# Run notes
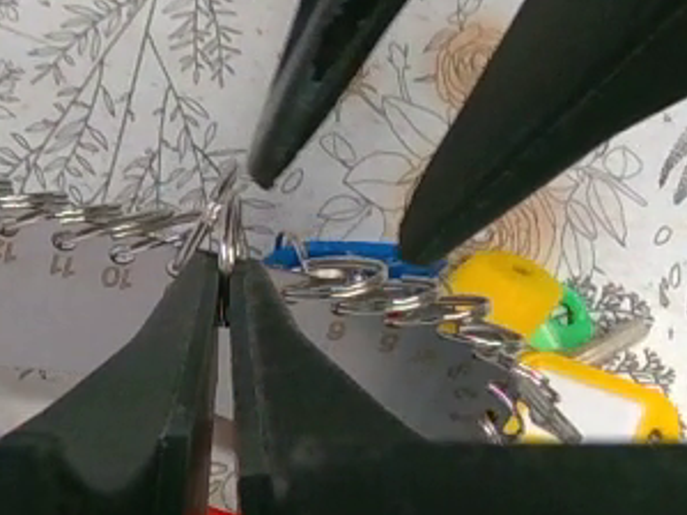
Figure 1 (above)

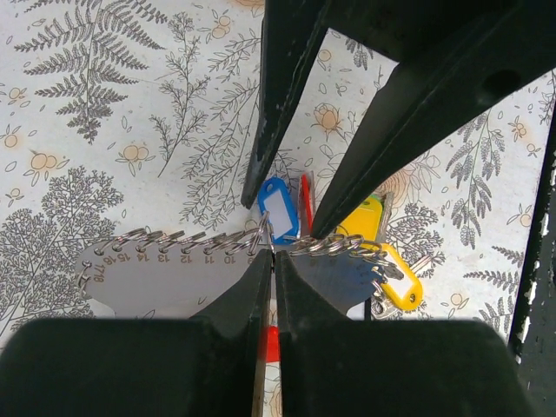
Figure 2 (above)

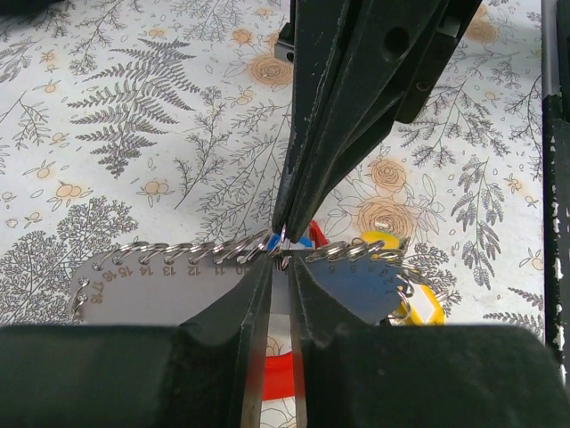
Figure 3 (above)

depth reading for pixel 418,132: 27.9 centimetres
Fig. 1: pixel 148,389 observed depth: 9.0 centimetres
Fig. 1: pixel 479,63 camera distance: 23.7 centimetres
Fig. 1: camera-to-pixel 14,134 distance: 21.5 centimetres
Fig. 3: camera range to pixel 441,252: 22.9 centimetres
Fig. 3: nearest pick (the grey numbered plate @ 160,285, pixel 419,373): pixel 419,373
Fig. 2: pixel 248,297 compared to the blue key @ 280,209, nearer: pixel 248,297
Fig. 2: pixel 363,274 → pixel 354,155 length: 8.0 centimetres
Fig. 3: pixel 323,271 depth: 15.7 centimetres
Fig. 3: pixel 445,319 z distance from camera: 20.7 centimetres
